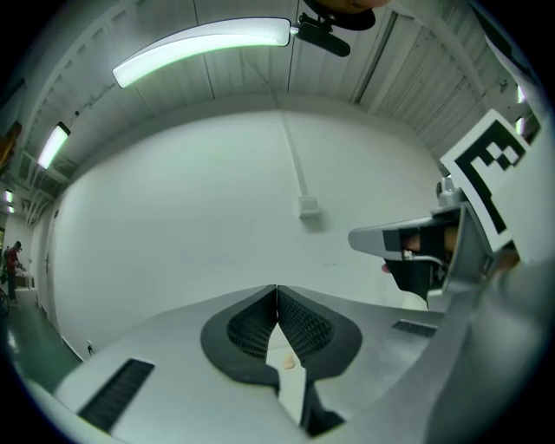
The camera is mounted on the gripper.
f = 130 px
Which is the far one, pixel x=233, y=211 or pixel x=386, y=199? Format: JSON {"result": "pixel x=386, y=199"}
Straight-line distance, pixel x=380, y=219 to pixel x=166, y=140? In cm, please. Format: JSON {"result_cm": 151.2}
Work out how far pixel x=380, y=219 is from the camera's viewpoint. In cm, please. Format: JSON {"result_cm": 60.7}
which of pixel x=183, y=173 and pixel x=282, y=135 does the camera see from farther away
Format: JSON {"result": "pixel x=282, y=135"}
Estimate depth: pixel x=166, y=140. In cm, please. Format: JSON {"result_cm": 70.4}
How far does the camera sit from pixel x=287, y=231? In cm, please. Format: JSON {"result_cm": 55.3}
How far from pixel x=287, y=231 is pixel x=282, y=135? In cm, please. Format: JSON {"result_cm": 62.1}
